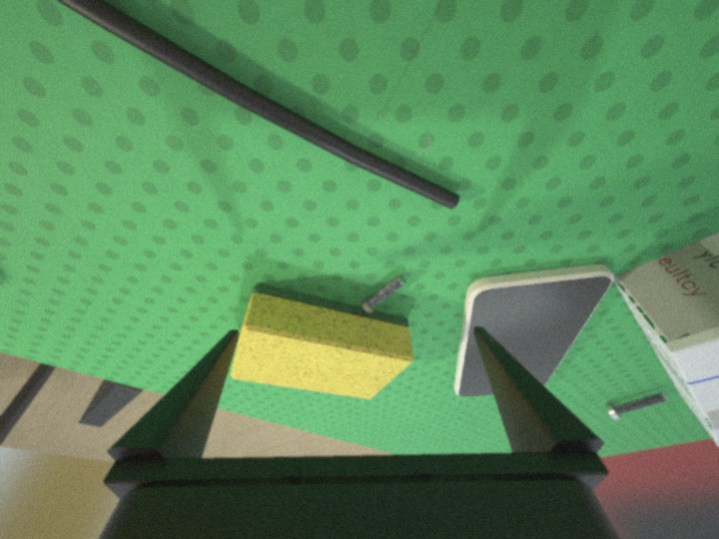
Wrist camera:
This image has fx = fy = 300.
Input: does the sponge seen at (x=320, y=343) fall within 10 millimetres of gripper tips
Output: no
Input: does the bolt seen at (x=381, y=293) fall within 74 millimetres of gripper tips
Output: yes
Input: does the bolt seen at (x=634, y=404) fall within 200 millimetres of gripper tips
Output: no
